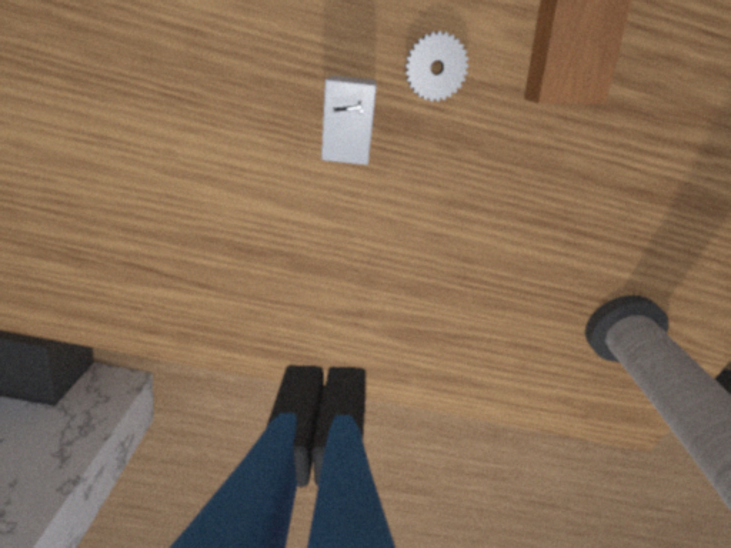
closer: the gear at x=449, y=62 or the point at x=66, y=377	The gear at x=449, y=62.
the point at x=330, y=341 depth (from camera)	52.5 cm.
the bolt at x=350, y=107 depth from viewpoint	31.4 cm.
the block at x=576, y=50 depth from viewpoint	32.9 cm.
sensor-to-point at x=481, y=169 distance	41.5 cm.
the point at x=496, y=524 camera depth	183.4 cm.
depth to the point at x=684, y=473	164.3 cm.
